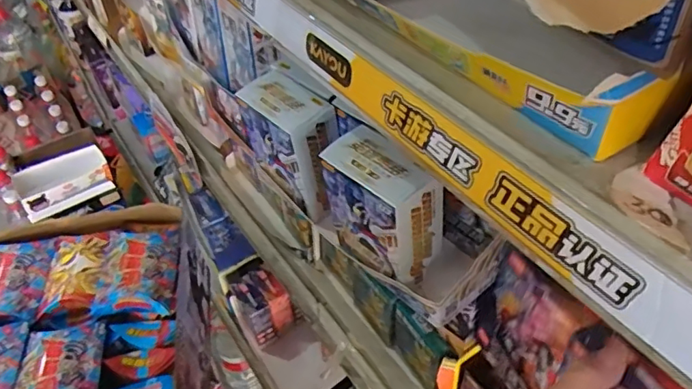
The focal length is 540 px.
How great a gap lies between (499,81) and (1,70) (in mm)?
2645

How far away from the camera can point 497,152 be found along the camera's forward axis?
0.228m

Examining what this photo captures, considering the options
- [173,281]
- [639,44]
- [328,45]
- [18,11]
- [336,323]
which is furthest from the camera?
[18,11]

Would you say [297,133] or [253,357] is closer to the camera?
[297,133]

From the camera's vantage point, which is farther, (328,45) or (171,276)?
(171,276)

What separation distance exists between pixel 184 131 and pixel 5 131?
3.436 ft

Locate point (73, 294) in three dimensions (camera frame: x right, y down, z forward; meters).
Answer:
(-0.274, 0.101, 0.531)

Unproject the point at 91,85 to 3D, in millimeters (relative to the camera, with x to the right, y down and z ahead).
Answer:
(-727, -311, 1508)

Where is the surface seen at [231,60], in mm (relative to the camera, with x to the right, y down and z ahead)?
(-109, -127, 506)

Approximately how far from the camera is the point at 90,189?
105.6 cm

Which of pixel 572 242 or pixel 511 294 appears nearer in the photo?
pixel 572 242

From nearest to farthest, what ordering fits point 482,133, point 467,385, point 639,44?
point 639,44 → point 482,133 → point 467,385

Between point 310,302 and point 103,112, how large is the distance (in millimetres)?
1092

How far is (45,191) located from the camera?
1007 millimetres

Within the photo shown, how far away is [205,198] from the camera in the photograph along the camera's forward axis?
83.4cm

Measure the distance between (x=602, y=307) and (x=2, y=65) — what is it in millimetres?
2757

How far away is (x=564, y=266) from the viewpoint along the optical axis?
0.218m

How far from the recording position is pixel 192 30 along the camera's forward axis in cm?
56.0

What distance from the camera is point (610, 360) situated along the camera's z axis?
0.971 feet

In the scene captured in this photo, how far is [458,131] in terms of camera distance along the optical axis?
0.799 ft

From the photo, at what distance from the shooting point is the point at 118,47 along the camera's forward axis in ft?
3.418

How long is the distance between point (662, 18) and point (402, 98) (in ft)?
0.371

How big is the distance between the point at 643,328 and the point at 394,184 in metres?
0.160
